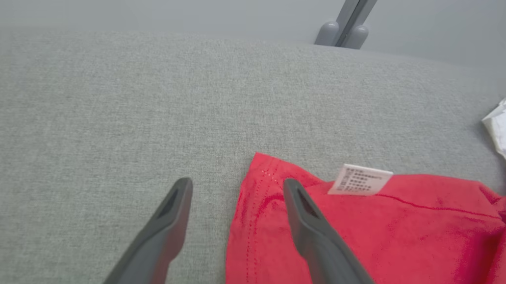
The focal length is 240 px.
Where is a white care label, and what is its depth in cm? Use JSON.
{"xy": [360, 181], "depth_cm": 15.0}
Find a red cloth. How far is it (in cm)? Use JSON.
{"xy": [454, 246], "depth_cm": 15.7}
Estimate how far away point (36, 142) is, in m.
0.164
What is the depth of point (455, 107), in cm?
23.6
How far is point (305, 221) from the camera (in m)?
0.081
